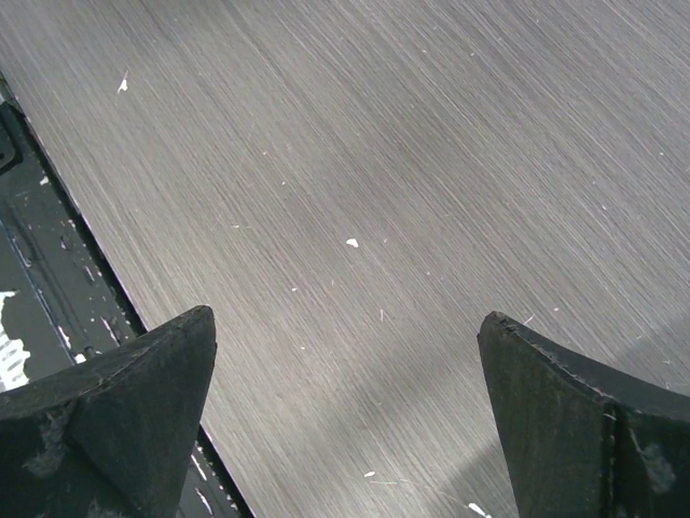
* **closest to lens, point x=552, y=477 or point x=651, y=218:** Point x=552, y=477.
* **deeper of point x=162, y=164 and point x=498, y=346:** Point x=162, y=164.
* **camera-nearest of point x=519, y=37 and point x=635, y=418:** Point x=635, y=418.
* **depth reading for point x=622, y=424:** 2.7 in.
